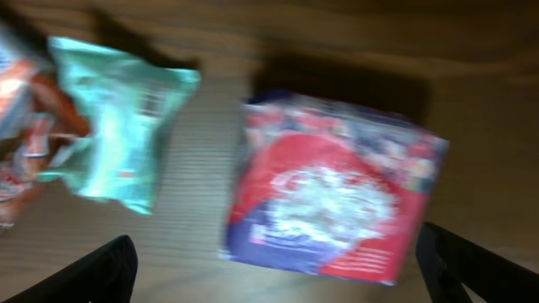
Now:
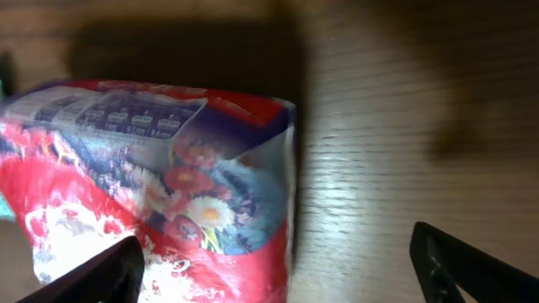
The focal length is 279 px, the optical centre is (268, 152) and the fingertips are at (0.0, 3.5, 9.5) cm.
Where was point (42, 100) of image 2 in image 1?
[312, 101]
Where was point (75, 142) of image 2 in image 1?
[356, 127]
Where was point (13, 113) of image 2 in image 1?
[305, 106]
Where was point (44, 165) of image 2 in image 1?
[322, 139]
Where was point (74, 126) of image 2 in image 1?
[356, 118]
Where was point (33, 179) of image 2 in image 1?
[302, 150]
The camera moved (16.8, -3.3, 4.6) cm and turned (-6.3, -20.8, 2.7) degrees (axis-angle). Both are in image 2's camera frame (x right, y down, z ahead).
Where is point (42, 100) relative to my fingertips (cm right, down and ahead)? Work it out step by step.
Same point in image 1: (312, 101)
Lens distortion: small
Corrected for the turn = (312, 101) rotated by (6.3, 20.8, -2.7) degrees = (427, 54)
Parallax in x = 427 − 42 = 385 px
Pixels from centre = 427 − 268 = 159 px
Depth = (focal length × move right − pixels from centre × move ahead) ÷ parallax = (279 × 16.8 − 159 × 4.6) ÷ 385 = (4687.2 − 731.4) ÷ 385 = 3955.8 ÷ 385 = 10.3 cm
Right of the camera ≈ -8.5 cm
Down from the camera ≈ -1.9 cm
Offset = (right, down, depth) − fingertips = (-8.5, -1.9, 10.3) − (0.0, 3.5, 9.5) = (-8.5, -5.4, 0.8) cm
Would the fingertips close on that exact spot? no
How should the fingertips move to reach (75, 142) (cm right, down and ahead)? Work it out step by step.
Same point in image 1: (356, 127)
Lens distortion: small
Corrected for the turn = (356, 127) rotated by (6.3, 20.8, -2.7) degrees = (489, 78)
Parallax in x = 489 − 75 = 414 px
Pixels from centre = 489 − 268 = 221 px
Depth = (focal length × move right − pixels from centre × move ahead) ÷ parallax = (279 × 16.8 − 221 × 4.6) ÷ 414 = (4687.2 − 1016.6) ÷ 414 = 3670.6 ÷ 414 = 8.9 cm
Right of the camera = (x − centre x) × depth ÷ focal length = (75 − 268) × 8.9 ÷ 279 = -6.2 cm
Down from the camera = (y − centre y) × depth ÷ focal length = (142 − 152) × 8.9 ÷ 279 = -0.3 cm
Offset = (right, down, depth) − fingertips = (-6.2, -0.3, 8.9) − (0.0, 3.5, 9.5) = (-6.2, -3.8, -0.6) cm
Would the fingertips close on that exact spot? no
